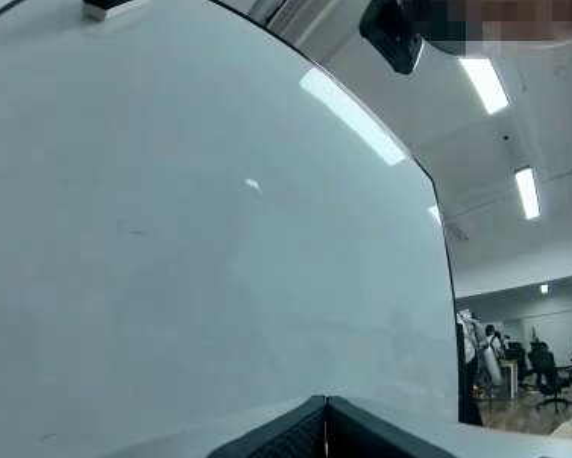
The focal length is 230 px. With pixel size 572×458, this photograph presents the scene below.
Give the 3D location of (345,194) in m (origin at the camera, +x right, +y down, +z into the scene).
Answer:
(0.104, -0.064, 0.407)

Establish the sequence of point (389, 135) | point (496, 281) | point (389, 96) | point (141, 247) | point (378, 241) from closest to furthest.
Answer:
point (141, 247), point (378, 241), point (389, 135), point (389, 96), point (496, 281)

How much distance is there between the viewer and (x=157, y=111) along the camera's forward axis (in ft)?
0.85

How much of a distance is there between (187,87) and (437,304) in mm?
689

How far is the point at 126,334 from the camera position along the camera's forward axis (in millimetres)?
163

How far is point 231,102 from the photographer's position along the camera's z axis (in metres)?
0.33

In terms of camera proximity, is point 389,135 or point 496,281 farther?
point 496,281

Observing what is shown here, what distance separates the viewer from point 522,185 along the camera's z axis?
1.87 metres

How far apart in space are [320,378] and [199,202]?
0.825 feet

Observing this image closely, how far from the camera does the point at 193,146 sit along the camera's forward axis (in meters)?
0.27

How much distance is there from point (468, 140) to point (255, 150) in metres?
3.19

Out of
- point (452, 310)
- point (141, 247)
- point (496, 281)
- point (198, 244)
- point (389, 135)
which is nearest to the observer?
point (141, 247)

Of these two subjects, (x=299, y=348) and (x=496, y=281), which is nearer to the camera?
(x=299, y=348)

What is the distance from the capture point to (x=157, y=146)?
0.24 meters

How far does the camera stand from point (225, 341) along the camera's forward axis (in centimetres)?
20.4

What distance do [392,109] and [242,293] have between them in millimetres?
2792

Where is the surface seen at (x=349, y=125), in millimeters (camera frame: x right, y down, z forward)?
(142, -250, 524)

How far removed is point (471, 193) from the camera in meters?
3.06

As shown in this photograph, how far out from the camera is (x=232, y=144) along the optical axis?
0.998 ft

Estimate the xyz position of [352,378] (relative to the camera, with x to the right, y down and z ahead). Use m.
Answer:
(0.090, 0.208, 0.265)

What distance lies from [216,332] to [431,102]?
2893 mm

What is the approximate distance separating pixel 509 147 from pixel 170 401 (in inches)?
148.25

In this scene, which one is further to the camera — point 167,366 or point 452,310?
point 452,310
